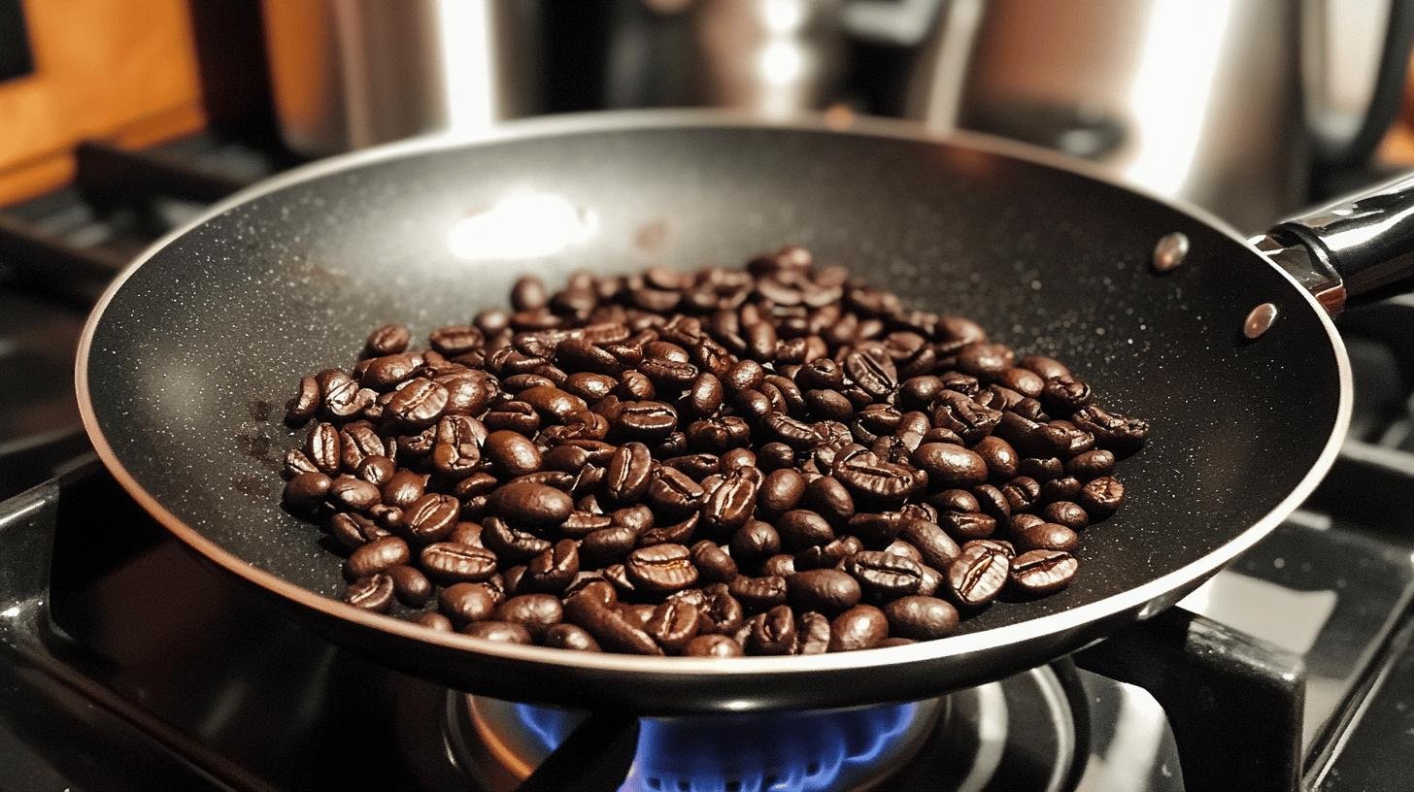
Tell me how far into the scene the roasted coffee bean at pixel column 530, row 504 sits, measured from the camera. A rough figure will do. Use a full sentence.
Seen from the camera, the roasted coffee bean at pixel column 530, row 504 lies at a depth of 33cm.
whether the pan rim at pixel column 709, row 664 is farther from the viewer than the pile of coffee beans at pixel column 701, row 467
No.
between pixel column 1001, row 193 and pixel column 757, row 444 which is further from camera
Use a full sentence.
Comparing pixel column 757, row 444 and pixel column 1001, row 193, the more distant object is pixel column 1001, row 193.
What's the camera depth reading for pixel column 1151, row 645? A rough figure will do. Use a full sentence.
The distance from the camera to pixel column 1151, row 645 comes out to 31cm.
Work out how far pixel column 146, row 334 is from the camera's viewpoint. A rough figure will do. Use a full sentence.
Along the camera's viewing axis, pixel column 146, row 334 is 36cm out.
